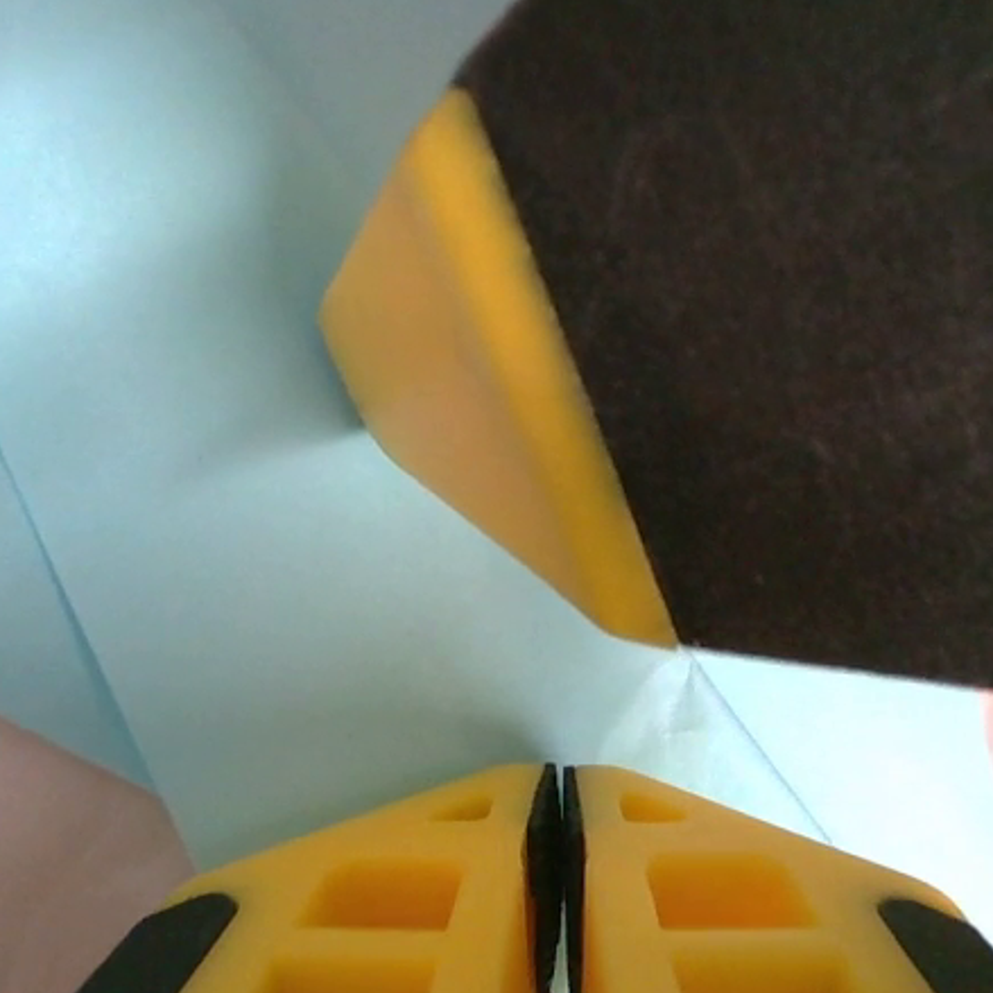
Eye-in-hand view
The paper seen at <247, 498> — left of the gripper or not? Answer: Yes.
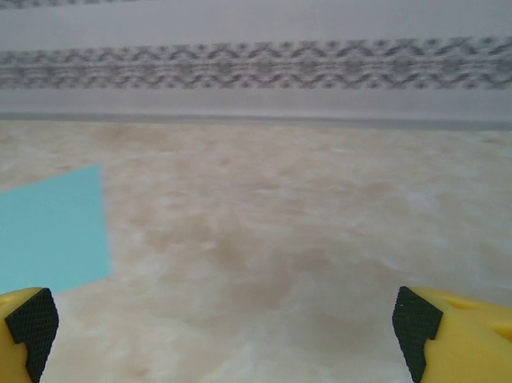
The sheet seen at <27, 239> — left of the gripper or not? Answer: Yes.
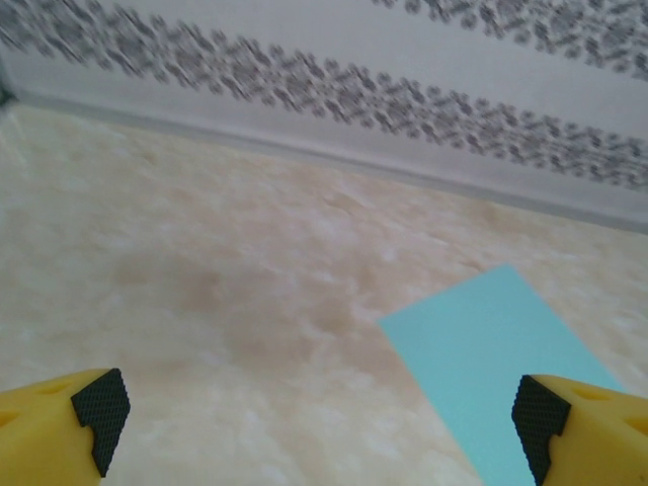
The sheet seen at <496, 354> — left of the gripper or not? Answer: No.
